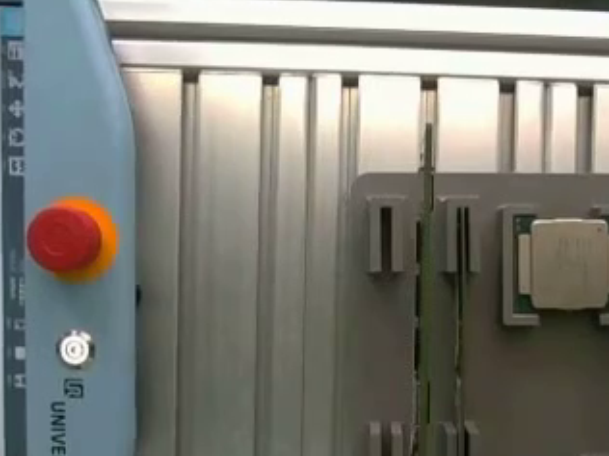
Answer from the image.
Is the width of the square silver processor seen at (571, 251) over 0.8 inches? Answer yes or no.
yes

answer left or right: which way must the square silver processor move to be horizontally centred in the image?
left

